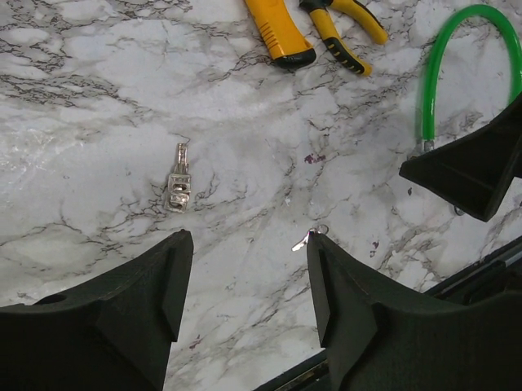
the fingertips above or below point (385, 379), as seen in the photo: above
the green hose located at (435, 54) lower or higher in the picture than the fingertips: higher
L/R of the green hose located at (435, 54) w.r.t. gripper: right
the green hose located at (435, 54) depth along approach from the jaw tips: 28.2 centimetres
